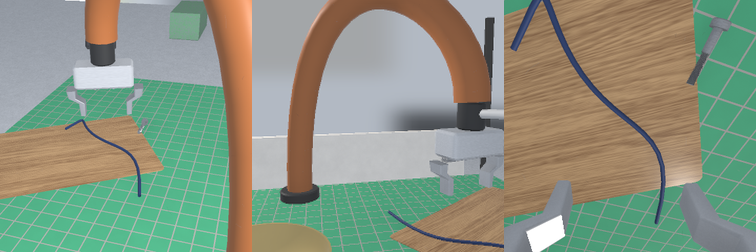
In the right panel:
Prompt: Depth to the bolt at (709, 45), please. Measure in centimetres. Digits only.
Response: 16.5

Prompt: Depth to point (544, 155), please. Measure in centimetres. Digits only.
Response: 21.3

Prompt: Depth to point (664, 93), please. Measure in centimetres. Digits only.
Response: 19.2

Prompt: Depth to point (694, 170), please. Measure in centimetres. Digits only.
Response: 24.5

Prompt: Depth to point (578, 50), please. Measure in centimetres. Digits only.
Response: 16.3

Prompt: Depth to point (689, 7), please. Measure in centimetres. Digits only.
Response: 15.9

